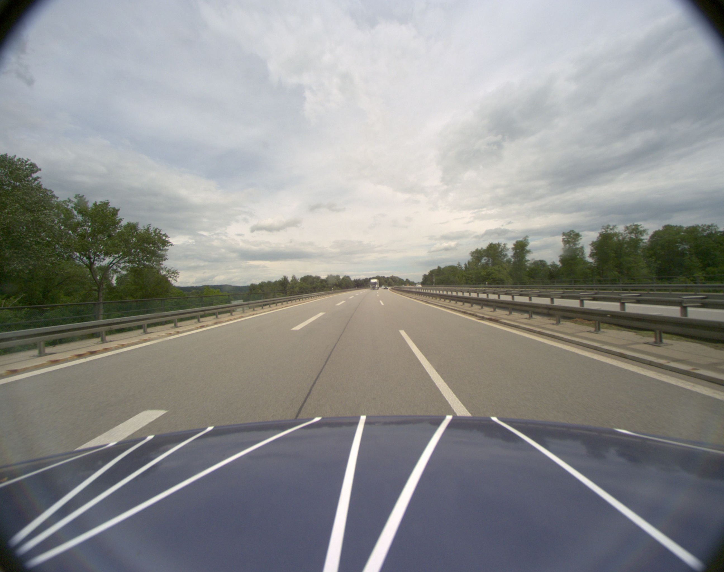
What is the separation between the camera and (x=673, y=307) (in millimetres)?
5761

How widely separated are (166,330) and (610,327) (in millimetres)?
13777

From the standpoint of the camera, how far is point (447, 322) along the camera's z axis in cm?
1102

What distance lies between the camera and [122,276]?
49051mm

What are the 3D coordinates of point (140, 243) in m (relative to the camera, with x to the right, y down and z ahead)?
(-40.84, -8.36, 46.62)

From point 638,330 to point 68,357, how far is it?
12722mm

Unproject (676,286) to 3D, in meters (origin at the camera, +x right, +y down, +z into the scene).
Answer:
(20.28, -0.13, 16.44)

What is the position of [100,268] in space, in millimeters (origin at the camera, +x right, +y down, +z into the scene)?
(-45656, -3578, 44061)

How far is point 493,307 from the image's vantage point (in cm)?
1111

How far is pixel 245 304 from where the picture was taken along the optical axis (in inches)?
575

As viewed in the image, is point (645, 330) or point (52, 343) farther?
point (52, 343)

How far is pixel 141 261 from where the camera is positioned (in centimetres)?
4599

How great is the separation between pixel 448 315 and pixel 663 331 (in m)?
8.69

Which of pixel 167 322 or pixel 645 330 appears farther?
pixel 167 322

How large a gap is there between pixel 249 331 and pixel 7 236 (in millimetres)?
49894

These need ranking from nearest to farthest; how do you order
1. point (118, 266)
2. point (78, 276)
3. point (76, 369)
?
1. point (76, 369)
2. point (118, 266)
3. point (78, 276)

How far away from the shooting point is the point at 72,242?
3998 centimetres

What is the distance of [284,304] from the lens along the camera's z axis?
2320cm

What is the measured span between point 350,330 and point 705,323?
10377 millimetres

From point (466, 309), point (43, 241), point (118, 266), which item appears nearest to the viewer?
point (466, 309)

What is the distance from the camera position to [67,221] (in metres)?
40.1

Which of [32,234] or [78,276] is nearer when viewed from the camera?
[32,234]

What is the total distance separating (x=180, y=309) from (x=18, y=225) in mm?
35015
